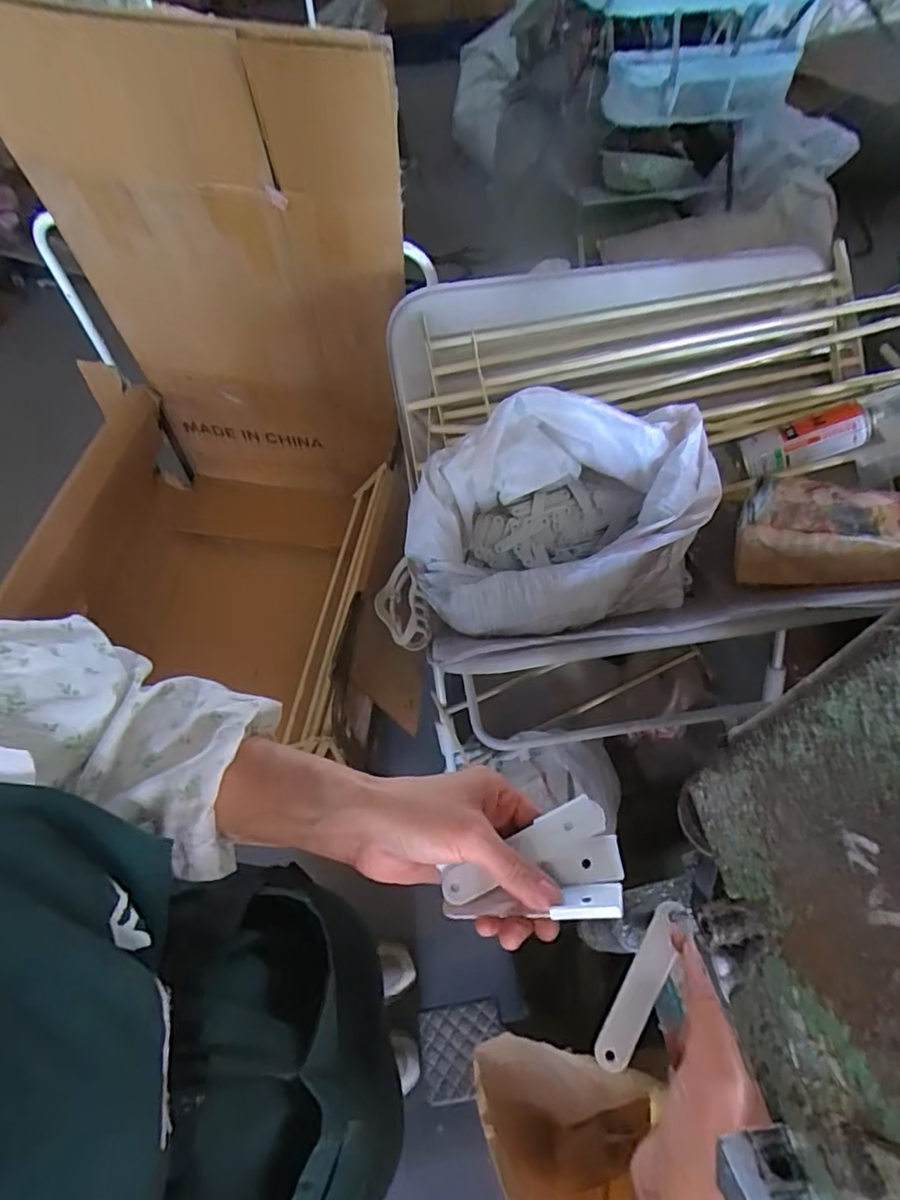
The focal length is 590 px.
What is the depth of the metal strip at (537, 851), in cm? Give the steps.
Edges: (442, 893), (601, 808)
Physical size: about 10.2 cm
Apparent size = sqrt((601 - 442)^2 + (893 - 808)^2) = 180 px
Distance = focal length * physical size / apparent size = 590 * 10.2 / 180 = 33.4 cm
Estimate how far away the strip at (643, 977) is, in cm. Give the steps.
Edges: (684, 908), (609, 1071)
Physical size: about 9.6 cm
Apparent size = sqrt((684 - 609)^2 + (1071 - 908)^2) = 179 px
Distance = focal length * physical size / apparent size = 590 * 9.6 / 179 = 31.6 cm
